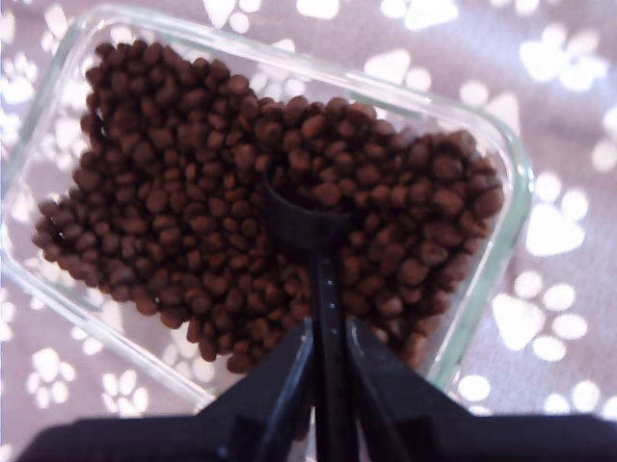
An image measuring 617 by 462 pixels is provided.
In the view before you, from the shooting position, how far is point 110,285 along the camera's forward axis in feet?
0.584

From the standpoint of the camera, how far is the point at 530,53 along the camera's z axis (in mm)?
181

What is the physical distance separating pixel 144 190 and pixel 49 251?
0.149ft

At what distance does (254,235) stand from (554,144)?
12.4cm

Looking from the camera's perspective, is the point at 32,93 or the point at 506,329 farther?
the point at 32,93

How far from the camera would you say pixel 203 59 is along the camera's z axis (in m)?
0.170

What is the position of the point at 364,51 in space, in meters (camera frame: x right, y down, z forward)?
(0.023, -0.085, 0.201)

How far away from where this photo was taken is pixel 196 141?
177 mm

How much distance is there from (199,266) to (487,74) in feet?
0.470

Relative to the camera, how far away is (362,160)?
0.151 m

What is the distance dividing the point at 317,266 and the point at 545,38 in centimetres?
13.8

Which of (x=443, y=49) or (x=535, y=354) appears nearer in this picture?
(x=535, y=354)

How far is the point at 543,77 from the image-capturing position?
177 millimetres

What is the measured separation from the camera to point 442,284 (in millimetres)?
133

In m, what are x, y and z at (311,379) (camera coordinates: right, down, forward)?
(-0.001, 0.038, 0.115)

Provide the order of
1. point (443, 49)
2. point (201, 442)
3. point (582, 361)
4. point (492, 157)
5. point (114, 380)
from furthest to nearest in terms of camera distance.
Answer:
point (114, 380)
point (443, 49)
point (582, 361)
point (492, 157)
point (201, 442)

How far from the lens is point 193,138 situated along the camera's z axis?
0.583 feet
